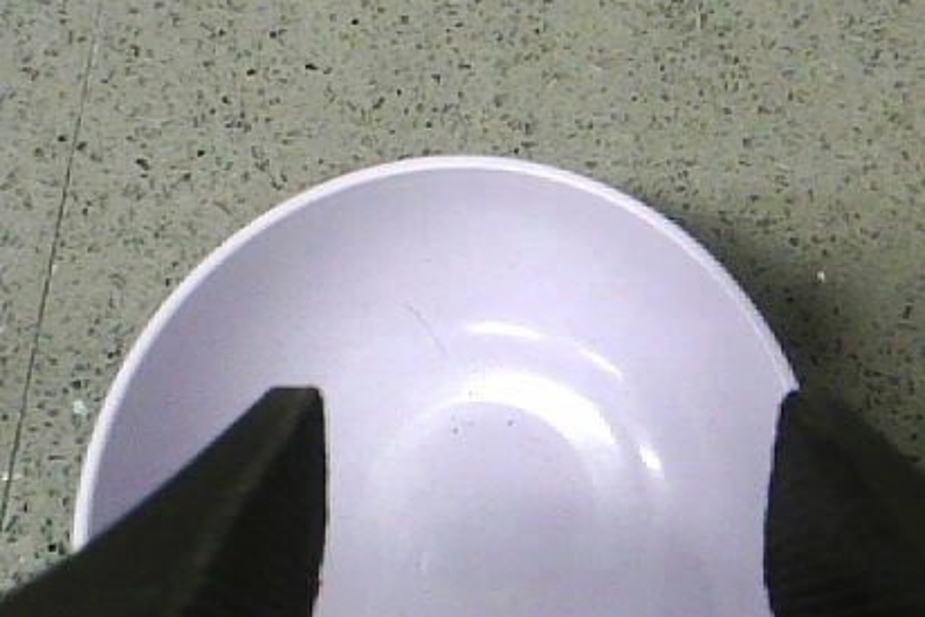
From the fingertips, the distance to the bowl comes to 12.6 centimetres.
